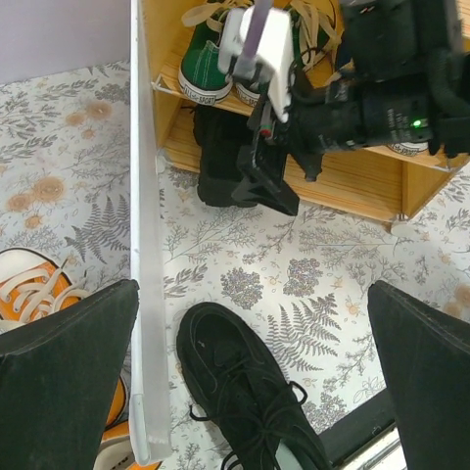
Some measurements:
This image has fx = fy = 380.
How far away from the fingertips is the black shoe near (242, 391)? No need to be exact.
Approximately 0.28 metres.
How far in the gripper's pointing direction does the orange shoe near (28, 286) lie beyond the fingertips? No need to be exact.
About 0.16 metres, forward only.
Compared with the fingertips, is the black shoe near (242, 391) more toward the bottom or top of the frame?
The black shoe near (242, 391) is closer to the bottom edge than the fingertips.
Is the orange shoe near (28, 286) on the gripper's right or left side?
Left.
